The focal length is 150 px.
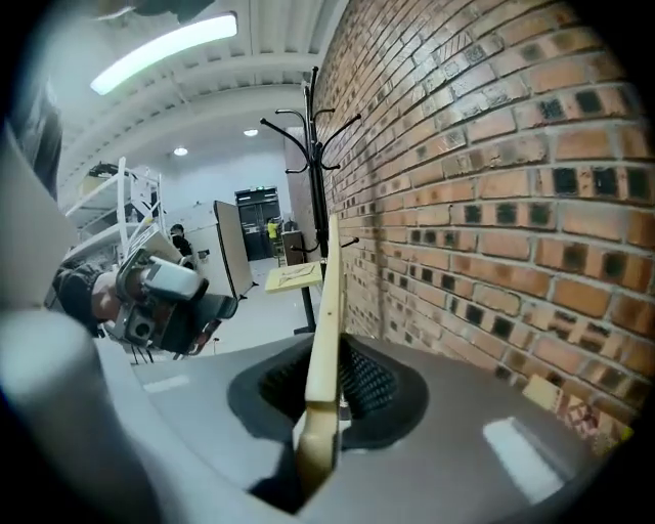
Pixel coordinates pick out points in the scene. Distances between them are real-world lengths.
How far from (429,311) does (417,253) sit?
0.643 ft

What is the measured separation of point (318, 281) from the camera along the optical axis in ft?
3.669

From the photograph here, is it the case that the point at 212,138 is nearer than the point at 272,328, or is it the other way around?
the point at 272,328

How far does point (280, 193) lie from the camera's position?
5.685 m

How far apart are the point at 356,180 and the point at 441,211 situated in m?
0.514

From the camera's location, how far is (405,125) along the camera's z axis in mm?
367

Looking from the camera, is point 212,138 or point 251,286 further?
point 212,138

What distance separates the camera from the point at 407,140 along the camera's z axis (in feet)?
1.255

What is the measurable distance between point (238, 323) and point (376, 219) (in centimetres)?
217.3

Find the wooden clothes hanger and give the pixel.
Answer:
(325, 298)

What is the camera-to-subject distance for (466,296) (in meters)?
0.312

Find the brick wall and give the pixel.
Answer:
(481, 204)

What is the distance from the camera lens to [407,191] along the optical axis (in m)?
0.449

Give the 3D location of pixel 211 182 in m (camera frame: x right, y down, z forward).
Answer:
(-4.322, -2.741, 4.473)

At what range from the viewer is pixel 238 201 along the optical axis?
5228 millimetres

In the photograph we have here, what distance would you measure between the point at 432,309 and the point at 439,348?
0.137m

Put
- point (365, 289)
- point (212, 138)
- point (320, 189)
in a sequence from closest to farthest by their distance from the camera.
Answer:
point (320, 189) < point (365, 289) < point (212, 138)

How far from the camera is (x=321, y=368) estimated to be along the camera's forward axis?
83mm

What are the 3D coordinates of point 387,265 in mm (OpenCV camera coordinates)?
(241, 31, 642)
